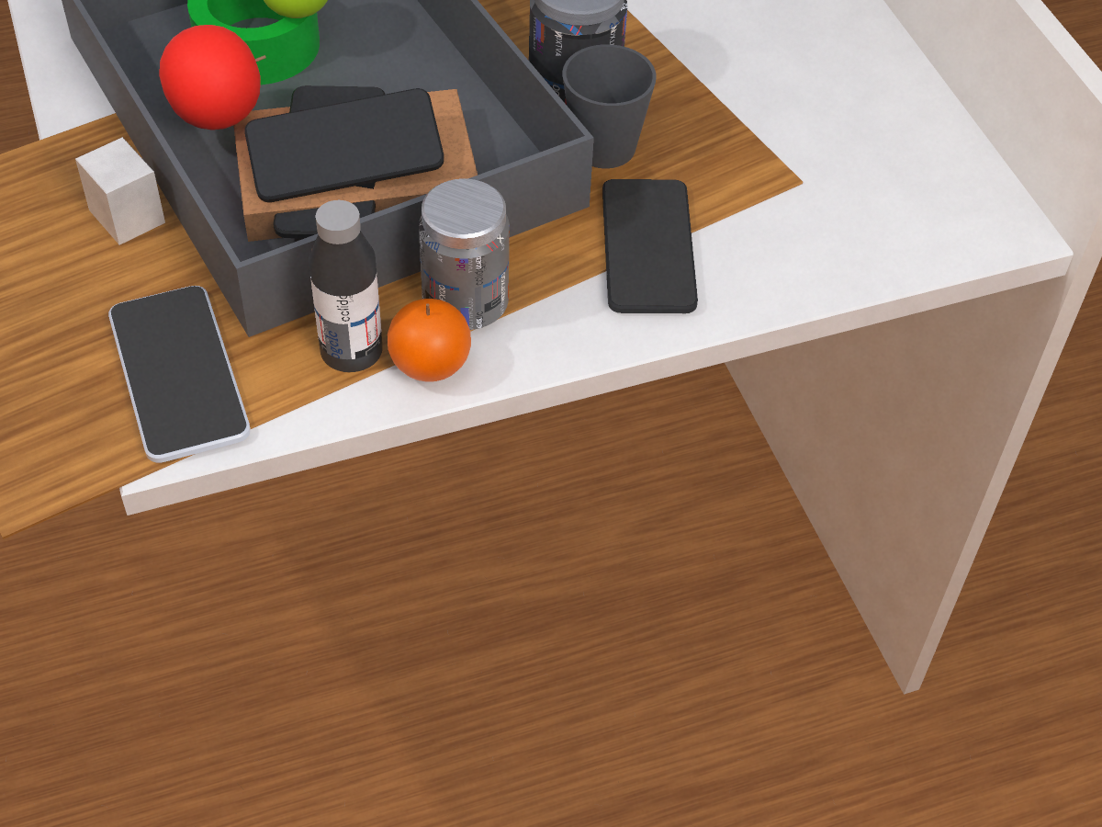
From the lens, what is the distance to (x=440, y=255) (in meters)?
1.176

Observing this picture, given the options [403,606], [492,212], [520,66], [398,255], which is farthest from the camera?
[403,606]

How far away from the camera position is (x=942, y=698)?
1868mm

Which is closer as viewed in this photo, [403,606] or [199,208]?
[199,208]

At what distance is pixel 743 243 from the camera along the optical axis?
1.310 m

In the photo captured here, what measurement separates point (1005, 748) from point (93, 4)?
48.96 inches

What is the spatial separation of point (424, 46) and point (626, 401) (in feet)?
2.564

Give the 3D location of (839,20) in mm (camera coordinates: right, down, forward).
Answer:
(266, -361, 1492)

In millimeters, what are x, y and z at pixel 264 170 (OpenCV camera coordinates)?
(-225, -191, 1273)

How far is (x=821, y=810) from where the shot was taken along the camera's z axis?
70.00 inches

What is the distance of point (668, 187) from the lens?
1.333m

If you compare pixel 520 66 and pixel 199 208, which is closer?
pixel 199 208

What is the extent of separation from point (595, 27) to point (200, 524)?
0.929m

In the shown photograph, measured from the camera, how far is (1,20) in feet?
8.454

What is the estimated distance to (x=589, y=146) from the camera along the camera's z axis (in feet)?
4.180

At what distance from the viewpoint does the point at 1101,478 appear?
6.800 ft

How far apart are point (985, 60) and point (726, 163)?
236mm
